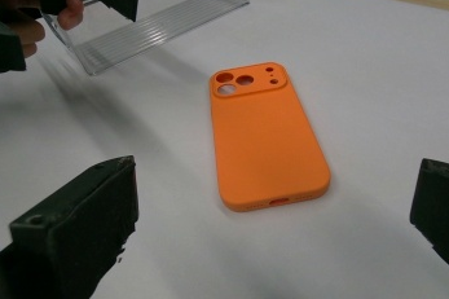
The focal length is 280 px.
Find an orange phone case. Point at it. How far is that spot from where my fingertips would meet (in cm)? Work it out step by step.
Where the fingertips would meet: at (268, 165), depth ≈ 11.2 cm
Orange phone case: at (273, 171), depth ≈ 19.0 cm
Forward = object depth - fingertip depth = 19.0 - 11.2 = 7.8 cm
Right of the fingertips ≈ 1.0 cm
Down from the fingertips ≈ 1.0 cm
Distance = √(forward² + right² + down²) = √(7.8² + 1.0² + 1.0²) = 7.9 cm
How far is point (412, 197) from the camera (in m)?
0.179
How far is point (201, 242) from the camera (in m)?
0.174
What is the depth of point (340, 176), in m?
0.195
